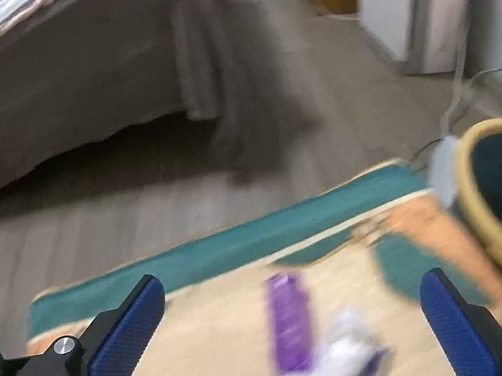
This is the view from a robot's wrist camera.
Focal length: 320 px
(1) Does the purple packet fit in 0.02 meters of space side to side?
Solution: Nope.
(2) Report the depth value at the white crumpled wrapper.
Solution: 0.215 meters.
